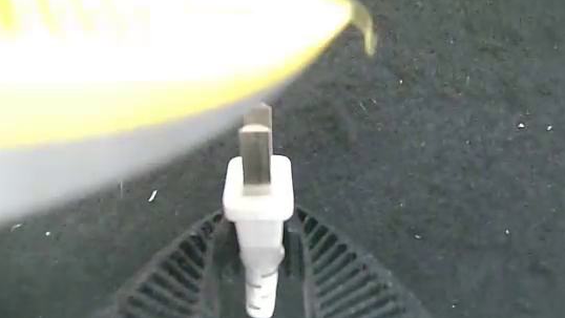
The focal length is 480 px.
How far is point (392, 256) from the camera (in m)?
0.18
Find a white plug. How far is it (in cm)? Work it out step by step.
Pixel: (257, 196)
Endpoints: (224, 212), (293, 212)
Size in pixels = 293 - 224 = 69 px
Actual size ≈ 1.6 cm
Depth = focal length · actual size / size in pixels = 480 · 1.6 / 69 = 11.1 cm
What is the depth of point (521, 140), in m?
0.20
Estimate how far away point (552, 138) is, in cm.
19.9
